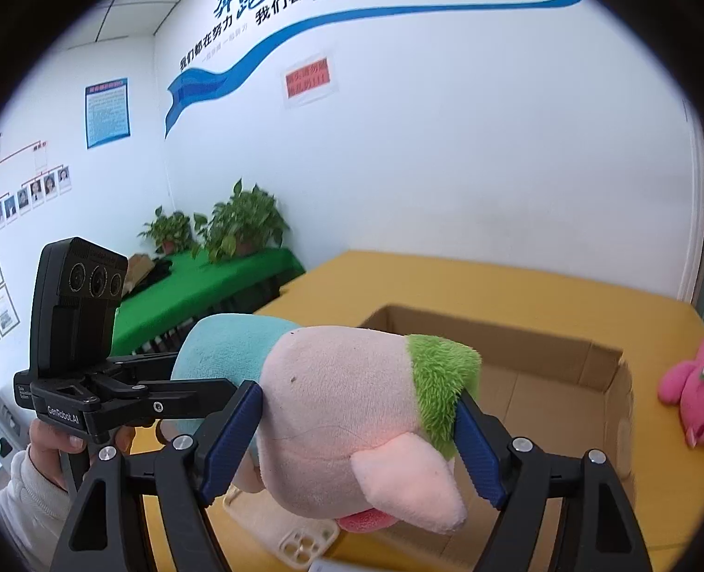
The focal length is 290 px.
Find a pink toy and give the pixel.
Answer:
[694,393]

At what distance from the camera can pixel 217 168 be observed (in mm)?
1436

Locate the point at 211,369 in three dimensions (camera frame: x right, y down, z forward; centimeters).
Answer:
(-7.1, 4.1, 12.6)

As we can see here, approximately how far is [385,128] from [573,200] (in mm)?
656

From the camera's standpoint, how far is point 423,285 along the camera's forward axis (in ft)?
2.54

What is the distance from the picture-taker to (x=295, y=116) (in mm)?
1032

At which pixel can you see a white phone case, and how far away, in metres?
(293, 537), 0.223 metres

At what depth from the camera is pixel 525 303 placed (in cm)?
60.8

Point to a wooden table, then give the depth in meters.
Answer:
(442, 281), 0.779 meters

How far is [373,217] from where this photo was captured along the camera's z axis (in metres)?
1.05

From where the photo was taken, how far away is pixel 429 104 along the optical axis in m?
0.76

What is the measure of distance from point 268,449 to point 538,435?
37.0cm

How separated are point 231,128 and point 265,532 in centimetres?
162.0

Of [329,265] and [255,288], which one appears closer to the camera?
[329,265]

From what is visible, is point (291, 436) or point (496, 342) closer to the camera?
point (291, 436)

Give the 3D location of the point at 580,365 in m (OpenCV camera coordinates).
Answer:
(0.367, 0.119, 0.334)

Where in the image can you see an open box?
(535,356)

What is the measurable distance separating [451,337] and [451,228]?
0.54 meters

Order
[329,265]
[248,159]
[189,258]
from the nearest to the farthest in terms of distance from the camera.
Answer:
1. [329,265]
2. [248,159]
3. [189,258]

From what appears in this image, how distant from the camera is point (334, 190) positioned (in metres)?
1.09

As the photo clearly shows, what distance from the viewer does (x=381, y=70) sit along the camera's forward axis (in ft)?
2.55
